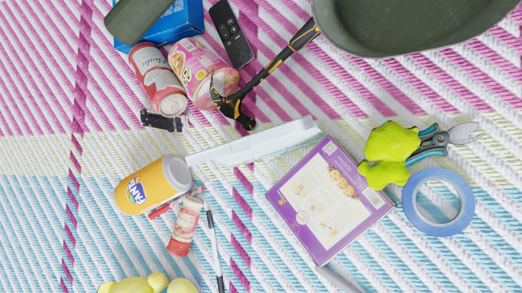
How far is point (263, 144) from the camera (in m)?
0.56
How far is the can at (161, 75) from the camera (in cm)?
72.0
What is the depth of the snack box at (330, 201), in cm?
57.7
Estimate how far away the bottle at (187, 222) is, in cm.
69.0
